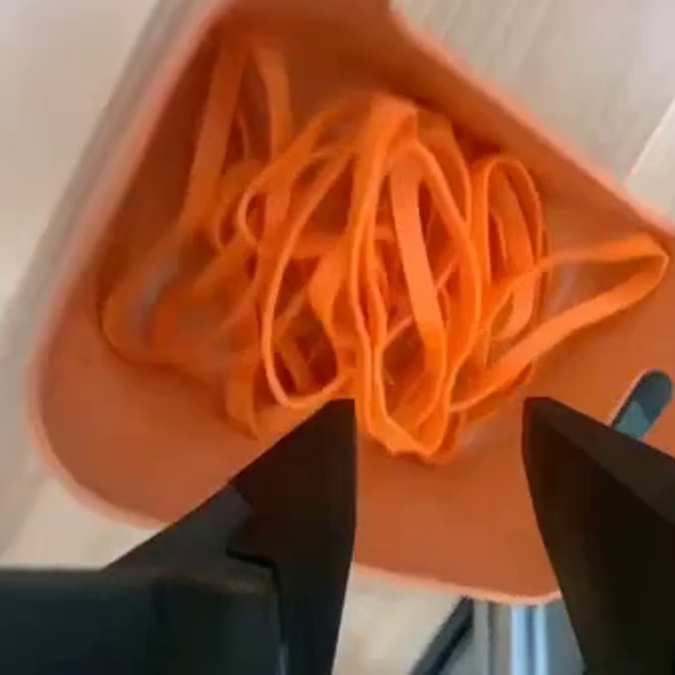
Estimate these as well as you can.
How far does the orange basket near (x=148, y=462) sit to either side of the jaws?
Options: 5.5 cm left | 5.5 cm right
5.5 cm left

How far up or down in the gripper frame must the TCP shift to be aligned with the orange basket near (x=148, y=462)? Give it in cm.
1.5 cm down

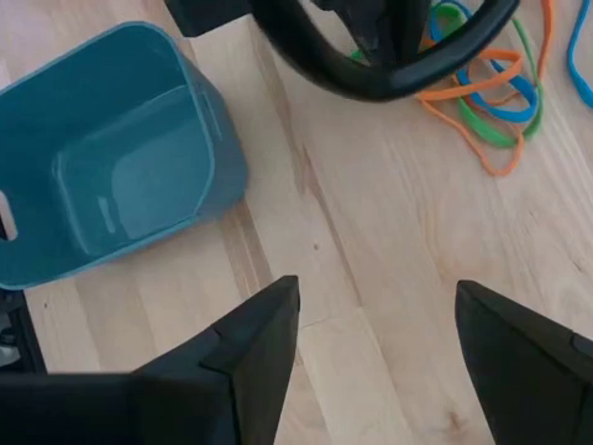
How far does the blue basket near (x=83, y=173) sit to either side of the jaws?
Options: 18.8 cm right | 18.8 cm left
18.8 cm left

